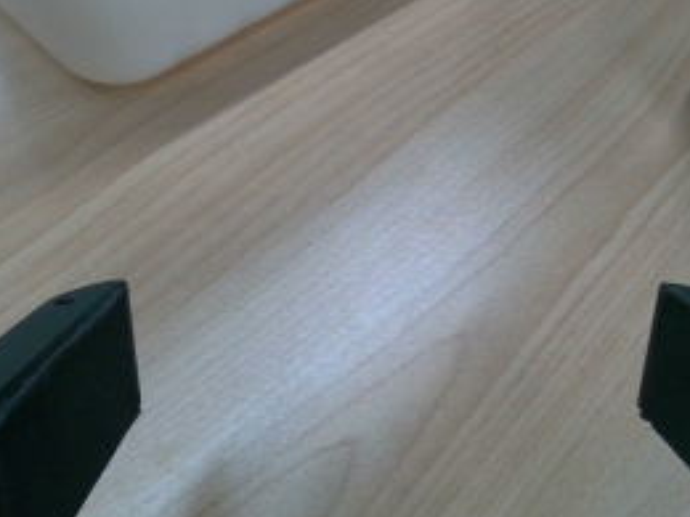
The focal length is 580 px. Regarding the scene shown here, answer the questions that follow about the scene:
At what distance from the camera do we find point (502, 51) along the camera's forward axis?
0.213 m

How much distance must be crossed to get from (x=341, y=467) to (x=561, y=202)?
102mm

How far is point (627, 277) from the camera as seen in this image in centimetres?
16.0

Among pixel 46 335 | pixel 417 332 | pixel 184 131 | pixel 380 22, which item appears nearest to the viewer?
pixel 46 335

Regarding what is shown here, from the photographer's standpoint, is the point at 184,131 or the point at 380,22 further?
the point at 380,22

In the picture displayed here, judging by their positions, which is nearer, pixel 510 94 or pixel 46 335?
pixel 46 335

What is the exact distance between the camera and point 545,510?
125 mm

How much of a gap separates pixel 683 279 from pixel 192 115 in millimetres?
156

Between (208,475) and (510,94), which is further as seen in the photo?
(510,94)

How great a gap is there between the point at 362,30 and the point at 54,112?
0.112 m

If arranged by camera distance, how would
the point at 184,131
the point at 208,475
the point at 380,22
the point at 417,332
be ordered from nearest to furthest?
the point at 208,475 < the point at 417,332 < the point at 184,131 < the point at 380,22

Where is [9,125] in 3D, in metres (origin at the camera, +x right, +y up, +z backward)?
(-0.108, 0.042, -0.183)

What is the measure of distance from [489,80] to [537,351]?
0.339ft

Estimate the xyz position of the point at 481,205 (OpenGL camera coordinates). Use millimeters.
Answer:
(41, 16, -172)

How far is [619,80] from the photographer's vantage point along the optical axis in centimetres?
20.6

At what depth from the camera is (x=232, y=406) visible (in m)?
0.136

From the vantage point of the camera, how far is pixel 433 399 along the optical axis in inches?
5.45

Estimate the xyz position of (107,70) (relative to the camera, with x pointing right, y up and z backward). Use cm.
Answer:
(-7.3, 5.8, -17.7)

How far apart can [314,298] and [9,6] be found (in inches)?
5.60

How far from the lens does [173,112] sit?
0.620 feet

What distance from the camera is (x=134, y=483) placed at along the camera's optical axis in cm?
12.5

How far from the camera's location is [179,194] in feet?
0.558

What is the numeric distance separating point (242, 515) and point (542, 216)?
0.380 feet
